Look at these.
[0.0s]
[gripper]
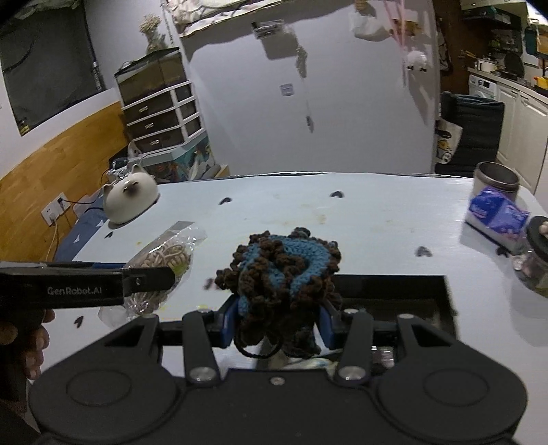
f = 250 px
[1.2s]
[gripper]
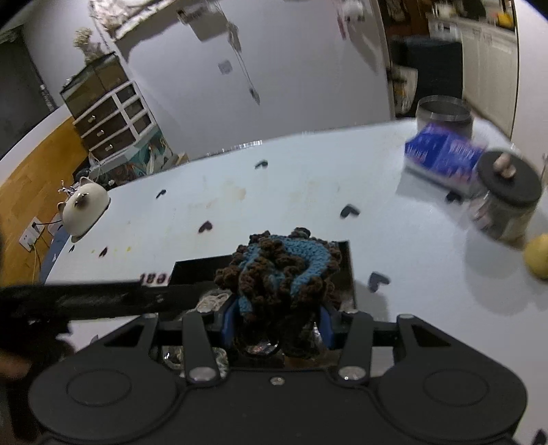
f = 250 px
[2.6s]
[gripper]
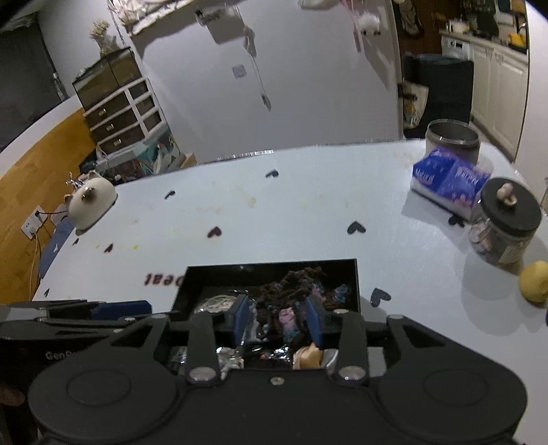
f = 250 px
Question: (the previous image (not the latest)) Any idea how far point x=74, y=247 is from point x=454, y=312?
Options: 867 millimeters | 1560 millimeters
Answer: 867 millimeters

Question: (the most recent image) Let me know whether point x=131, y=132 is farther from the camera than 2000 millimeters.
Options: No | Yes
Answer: No

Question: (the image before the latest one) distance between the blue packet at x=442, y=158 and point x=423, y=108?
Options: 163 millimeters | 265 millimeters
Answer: 163 millimeters

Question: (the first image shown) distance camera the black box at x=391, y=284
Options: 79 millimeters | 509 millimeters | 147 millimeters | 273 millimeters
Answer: 273 millimeters

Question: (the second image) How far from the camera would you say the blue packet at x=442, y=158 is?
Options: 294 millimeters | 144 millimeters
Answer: 294 millimeters

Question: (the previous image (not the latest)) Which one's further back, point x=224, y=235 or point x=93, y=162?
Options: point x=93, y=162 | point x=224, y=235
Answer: point x=93, y=162

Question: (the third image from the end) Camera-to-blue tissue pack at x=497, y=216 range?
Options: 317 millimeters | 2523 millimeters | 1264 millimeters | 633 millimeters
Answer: 317 millimeters

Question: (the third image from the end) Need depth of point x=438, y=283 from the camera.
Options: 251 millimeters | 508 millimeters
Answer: 251 millimeters

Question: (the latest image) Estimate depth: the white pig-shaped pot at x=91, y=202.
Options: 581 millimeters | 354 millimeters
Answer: 581 millimeters

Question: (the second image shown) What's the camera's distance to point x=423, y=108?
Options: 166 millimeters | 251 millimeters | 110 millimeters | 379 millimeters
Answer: 379 millimeters

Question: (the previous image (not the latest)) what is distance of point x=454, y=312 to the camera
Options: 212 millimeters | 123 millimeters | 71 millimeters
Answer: 212 millimeters

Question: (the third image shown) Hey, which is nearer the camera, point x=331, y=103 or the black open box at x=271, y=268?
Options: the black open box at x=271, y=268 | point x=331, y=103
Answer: the black open box at x=271, y=268

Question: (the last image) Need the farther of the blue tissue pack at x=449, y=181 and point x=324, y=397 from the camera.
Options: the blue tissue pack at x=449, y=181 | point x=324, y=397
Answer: the blue tissue pack at x=449, y=181

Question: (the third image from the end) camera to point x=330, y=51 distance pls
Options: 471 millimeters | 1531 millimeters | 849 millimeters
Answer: 849 millimeters

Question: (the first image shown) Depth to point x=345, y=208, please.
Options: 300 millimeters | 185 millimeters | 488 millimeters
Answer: 488 millimeters

